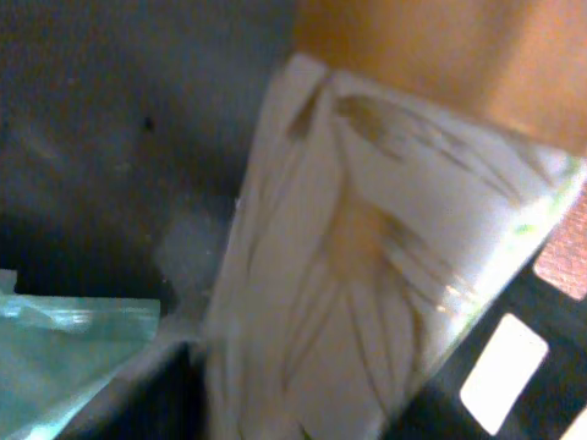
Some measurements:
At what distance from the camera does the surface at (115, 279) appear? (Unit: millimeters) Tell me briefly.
In camera coordinates, the surface at (115, 279) has a depth of 91 mm.
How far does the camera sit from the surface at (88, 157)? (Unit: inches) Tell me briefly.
The depth of the surface at (88, 157) is 3.2 in.
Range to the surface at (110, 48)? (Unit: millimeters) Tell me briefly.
Looking through the camera, the surface at (110, 48) is about 76 mm away.
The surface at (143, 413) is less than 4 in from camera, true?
yes
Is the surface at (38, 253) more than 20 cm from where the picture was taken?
no
